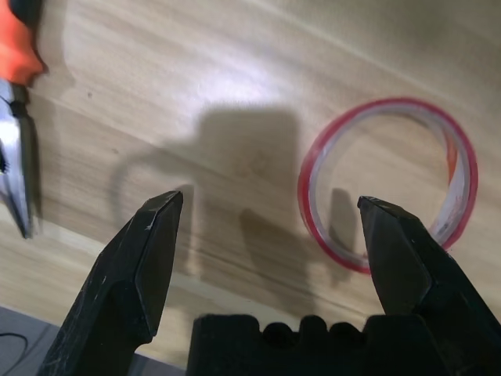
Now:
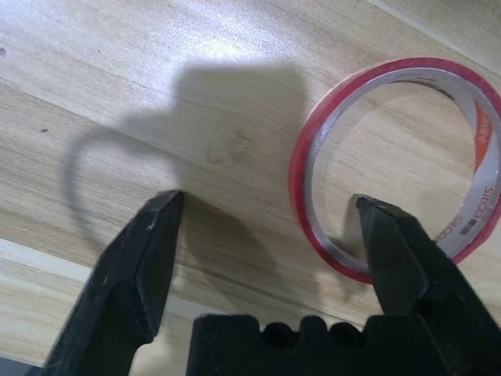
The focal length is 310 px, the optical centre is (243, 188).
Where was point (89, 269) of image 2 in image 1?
hidden
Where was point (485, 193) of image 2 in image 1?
[456, 200]
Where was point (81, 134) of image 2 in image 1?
[141, 154]
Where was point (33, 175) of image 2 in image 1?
[104, 185]
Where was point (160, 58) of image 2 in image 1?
[201, 99]
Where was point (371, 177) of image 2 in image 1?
[364, 188]
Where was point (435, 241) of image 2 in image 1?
hidden
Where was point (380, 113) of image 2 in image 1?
[370, 138]
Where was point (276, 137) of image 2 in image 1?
[288, 156]
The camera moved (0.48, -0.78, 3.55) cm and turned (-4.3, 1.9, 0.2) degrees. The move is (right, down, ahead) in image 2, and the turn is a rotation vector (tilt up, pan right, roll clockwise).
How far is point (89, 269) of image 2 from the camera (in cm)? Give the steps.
In image 1: hidden, so can't triangulate
Depth by eye: about 12.5 cm
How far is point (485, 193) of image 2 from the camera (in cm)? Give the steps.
In image 1: (456, 200)
Lens distortion: too large to triangulate
Depth by eye: about 12.9 cm
